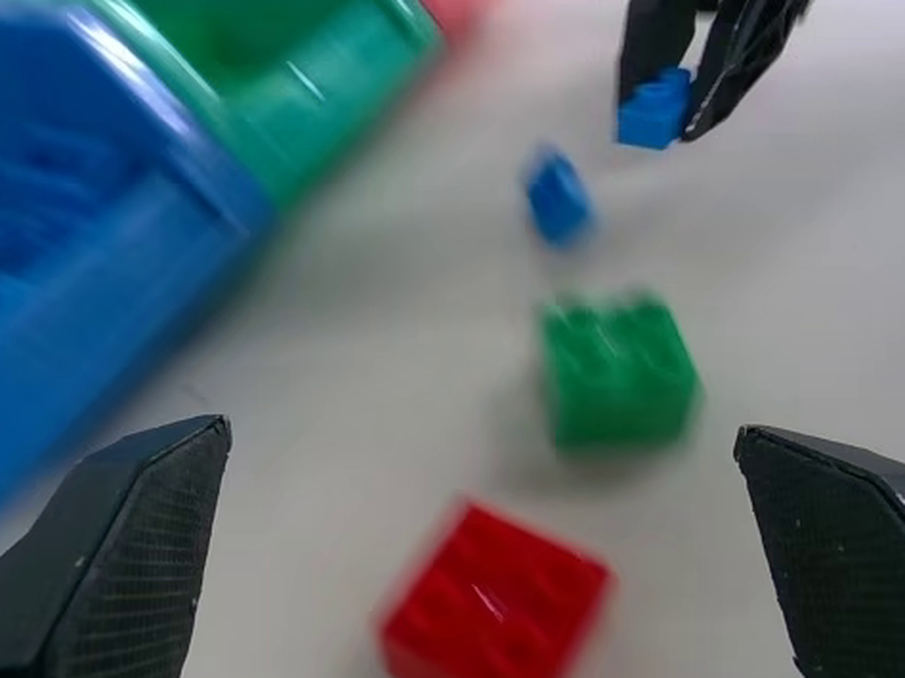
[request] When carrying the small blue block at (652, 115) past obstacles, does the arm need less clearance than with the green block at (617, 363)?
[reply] yes
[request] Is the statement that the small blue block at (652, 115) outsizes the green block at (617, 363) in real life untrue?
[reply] yes
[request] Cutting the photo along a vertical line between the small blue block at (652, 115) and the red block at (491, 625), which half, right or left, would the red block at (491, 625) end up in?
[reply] left
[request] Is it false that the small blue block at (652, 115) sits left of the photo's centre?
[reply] yes
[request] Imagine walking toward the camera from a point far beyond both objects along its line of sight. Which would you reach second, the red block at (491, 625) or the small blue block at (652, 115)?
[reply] the red block
